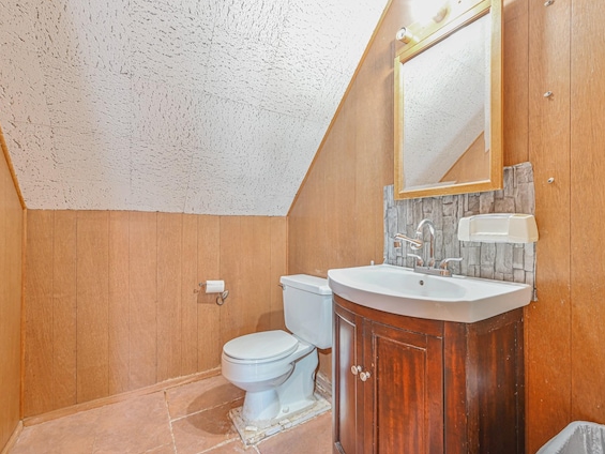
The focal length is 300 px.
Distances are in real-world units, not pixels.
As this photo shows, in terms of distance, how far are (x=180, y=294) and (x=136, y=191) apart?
0.75 metres

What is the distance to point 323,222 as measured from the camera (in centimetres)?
199

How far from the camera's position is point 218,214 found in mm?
2151

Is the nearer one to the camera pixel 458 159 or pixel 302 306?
pixel 458 159

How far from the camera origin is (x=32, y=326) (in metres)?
1.64

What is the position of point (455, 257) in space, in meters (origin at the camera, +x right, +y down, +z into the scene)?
(0.62, 0.12, 1.20)

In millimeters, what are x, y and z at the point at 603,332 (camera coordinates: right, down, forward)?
(855, 300, 851)

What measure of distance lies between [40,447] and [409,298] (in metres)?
1.94

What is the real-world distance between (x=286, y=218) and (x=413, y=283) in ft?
4.54

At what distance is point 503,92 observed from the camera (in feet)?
3.45

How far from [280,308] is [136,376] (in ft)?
3.46

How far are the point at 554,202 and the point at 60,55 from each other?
1.88 m

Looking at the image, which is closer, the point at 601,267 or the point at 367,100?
the point at 601,267

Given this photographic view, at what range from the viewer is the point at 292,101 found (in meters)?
1.69

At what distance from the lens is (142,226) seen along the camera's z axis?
6.29ft

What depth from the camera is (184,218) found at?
205cm

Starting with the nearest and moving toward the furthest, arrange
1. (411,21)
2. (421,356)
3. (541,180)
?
1. (421,356)
2. (541,180)
3. (411,21)

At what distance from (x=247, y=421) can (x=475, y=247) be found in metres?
1.44

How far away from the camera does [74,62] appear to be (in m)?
1.21

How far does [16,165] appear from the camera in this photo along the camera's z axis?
1.44m

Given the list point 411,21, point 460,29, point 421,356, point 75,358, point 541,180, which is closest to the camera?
point 421,356

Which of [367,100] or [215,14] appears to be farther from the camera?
[367,100]

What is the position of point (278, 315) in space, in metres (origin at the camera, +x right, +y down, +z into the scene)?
(-0.19, 0.71, 2.38)
